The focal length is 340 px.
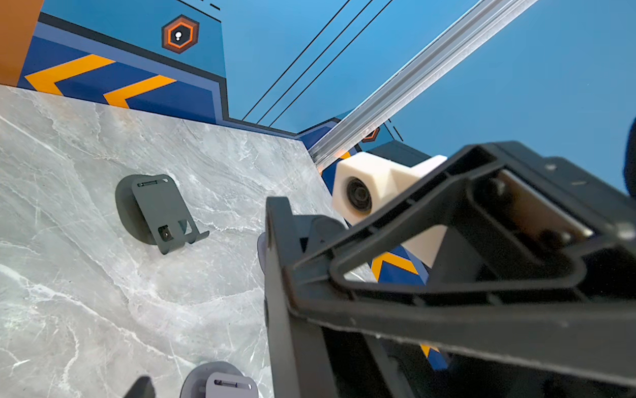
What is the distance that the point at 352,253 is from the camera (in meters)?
0.10

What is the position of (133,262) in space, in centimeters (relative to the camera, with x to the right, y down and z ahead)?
(-17.3, 5.7, 29.3)

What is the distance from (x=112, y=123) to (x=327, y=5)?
298mm

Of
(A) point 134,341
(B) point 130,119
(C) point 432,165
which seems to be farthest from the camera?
(B) point 130,119

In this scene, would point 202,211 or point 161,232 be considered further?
point 202,211

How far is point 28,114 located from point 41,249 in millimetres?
136

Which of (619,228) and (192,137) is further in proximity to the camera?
(192,137)

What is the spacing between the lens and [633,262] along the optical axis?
3.75 inches

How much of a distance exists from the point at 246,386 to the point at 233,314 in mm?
73

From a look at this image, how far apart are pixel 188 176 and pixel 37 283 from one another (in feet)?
0.70

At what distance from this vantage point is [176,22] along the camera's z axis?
34.2 cm

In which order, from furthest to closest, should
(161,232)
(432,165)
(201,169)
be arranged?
(201,169) → (161,232) → (432,165)

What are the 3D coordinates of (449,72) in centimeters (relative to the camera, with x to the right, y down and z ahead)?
(22.0, -21.0, 67.2)

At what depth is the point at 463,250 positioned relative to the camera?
0.13 meters

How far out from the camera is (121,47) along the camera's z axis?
1.075 feet

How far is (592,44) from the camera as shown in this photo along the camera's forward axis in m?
0.58

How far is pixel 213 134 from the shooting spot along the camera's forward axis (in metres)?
0.50

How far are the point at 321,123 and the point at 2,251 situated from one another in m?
0.57

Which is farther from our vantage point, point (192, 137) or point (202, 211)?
point (192, 137)

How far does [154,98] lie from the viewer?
40.9cm

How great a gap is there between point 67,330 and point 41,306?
0.03m

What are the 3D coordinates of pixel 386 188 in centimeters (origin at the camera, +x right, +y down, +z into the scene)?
(3.2, -0.5, 18.4)

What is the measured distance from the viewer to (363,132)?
2.405 feet
